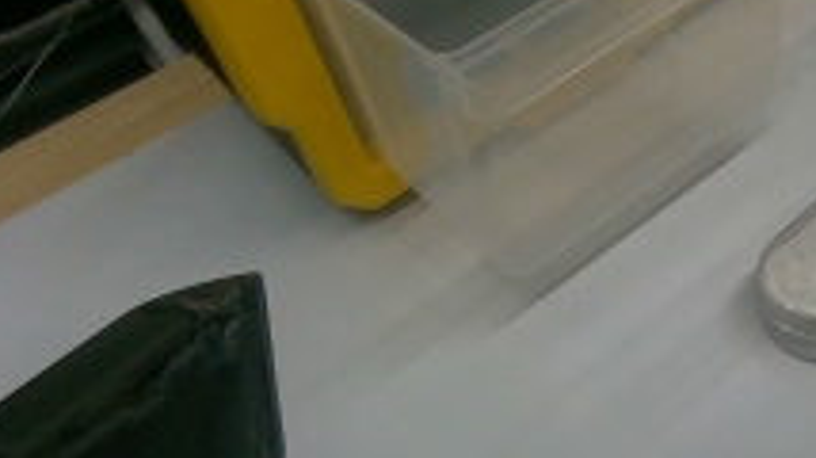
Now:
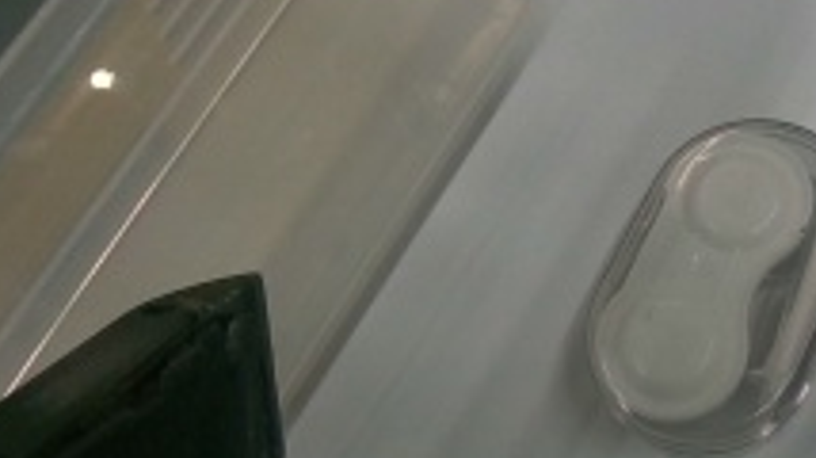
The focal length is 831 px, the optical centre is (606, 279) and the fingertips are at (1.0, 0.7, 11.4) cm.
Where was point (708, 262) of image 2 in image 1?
out of view
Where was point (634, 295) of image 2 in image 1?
[795, 247]
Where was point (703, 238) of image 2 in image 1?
out of view
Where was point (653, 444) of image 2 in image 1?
[781, 346]
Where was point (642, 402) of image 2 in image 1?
[785, 299]
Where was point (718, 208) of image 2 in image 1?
out of view
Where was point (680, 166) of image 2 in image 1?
out of view
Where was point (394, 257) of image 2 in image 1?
[641, 222]
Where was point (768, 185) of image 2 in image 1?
out of view
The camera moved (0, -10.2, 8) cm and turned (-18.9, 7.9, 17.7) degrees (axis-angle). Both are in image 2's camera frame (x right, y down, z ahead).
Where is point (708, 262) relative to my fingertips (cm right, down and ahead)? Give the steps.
In image 1: out of view, so can't triangulate
Estimated depth: about 15.0 cm
Right of the camera = (x - centre x) * depth / focal length = (708 - 606) * 15.0 / 831 = 1.8 cm
Down from the camera = (y - centre y) * depth / focal length = (262 - 279) * 15.0 / 831 = -0.3 cm
From the fingertips = (right, down, depth) - fingertips = (1.8, -0.3, 15.0) - (1.0, 0.7, 11.4) = (0.8, -1.0, 3.6) cm
Would the fingertips close on that exact spot? no
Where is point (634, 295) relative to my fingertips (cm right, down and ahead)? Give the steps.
In image 1: (795, 247)
Lens distortion: small
Corrected for the turn = (795, 247) rotated by (18.9, -7.9, -17.7) degrees = (625, -77)
Parallax in y = -77 - 295 = -372 px
Pixels from centre = -77 - 279 = -356 px
Depth = (focal length * move down - pixels from centre * move ahead) / parallax = (831 * (-10.2) - (-356) * 8) / (-372) = (-8476.2 - (-2848)) / (-372) = -5628.2 / (-372) = 15.1 cm
Right of the camera = (x - centre x) * depth / focal length = (634 - 606) * 15.1 / 831 = 0.5 cm
Down from the camera = (y - centre y) * depth / focal length = (295 - 279) * 15.1 / 831 = 0.3 cm
From the fingertips = (right, down, depth) - fingertips = (0.5, 0.3, 15.1) - (1.0, 0.7, 11.4) = (-0.5, -0.4, 3.7) cm
Would the fingertips close on that exact spot? no
